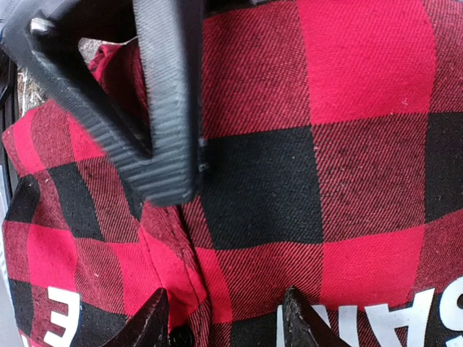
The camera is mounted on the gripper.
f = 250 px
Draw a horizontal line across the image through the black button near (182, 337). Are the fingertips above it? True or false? True.
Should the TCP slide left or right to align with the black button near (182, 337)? Left.
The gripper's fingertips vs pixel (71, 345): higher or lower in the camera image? Higher.
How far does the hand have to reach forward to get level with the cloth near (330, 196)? Approximately 0.2 inches.
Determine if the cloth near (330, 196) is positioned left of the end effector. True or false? False.
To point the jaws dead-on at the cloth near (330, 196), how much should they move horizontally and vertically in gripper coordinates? 1.4 inches to the right; 1.8 inches up.
